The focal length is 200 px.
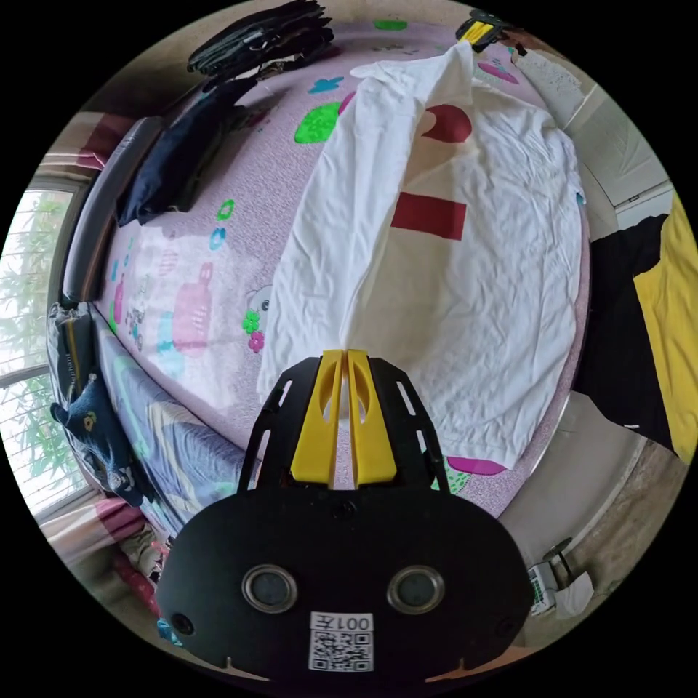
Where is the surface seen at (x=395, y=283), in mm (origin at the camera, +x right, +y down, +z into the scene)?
(44, -73, 200)

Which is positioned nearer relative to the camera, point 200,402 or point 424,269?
point 424,269

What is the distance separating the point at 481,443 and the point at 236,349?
345 mm

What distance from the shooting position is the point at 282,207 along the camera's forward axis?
22.7 centimetres

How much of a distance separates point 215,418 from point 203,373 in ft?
0.258

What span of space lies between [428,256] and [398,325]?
0.081 meters

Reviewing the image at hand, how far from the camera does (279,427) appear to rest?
0.246ft

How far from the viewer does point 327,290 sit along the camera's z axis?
0.736ft

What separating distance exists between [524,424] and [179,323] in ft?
1.808

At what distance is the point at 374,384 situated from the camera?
97mm

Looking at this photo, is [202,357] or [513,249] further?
[202,357]

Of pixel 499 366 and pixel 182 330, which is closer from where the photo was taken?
pixel 499 366

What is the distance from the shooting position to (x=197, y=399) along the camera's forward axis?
0.298 m

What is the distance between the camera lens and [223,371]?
27.7cm

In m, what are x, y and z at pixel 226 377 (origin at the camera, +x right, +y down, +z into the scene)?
(-0.192, 0.035, 0.277)

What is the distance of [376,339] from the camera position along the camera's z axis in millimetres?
209

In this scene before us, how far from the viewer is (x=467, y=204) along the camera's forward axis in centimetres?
17.3

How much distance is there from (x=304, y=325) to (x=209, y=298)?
18.2 cm

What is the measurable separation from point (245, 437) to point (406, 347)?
271mm

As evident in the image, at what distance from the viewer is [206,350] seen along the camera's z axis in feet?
0.920

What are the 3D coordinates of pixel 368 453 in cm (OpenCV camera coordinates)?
(0.6, 3.6, 6.9)
